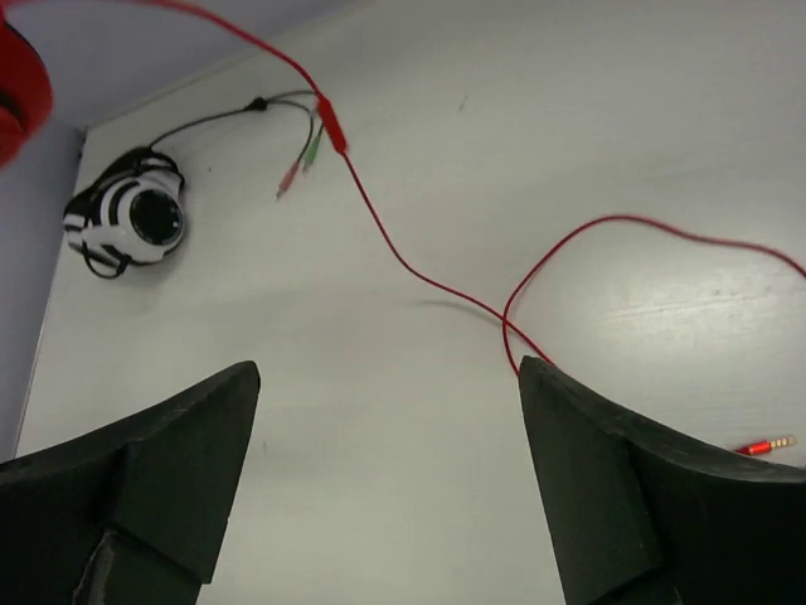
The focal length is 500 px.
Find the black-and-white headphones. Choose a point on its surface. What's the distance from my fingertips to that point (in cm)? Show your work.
Where the fingertips would meet: at (388, 371), depth ≈ 14.9 cm
Black-and-white headphones: at (124, 221), depth ≈ 54.2 cm
Forward = object depth - fingertip depth = 54.2 - 14.9 = 39.3 cm
Right of the fingertips ≈ -30.4 cm
Down from the fingertips ≈ -11.3 cm
Total distance = √(forward² + right² + down²) = √(39.3² + (-30.4)² + (-11.3)²) = 51.0 cm
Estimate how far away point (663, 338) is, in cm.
35.0
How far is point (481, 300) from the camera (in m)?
0.420
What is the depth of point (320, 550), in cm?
42.2
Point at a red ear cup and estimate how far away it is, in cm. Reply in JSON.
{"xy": [27, 95], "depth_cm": 17.5}
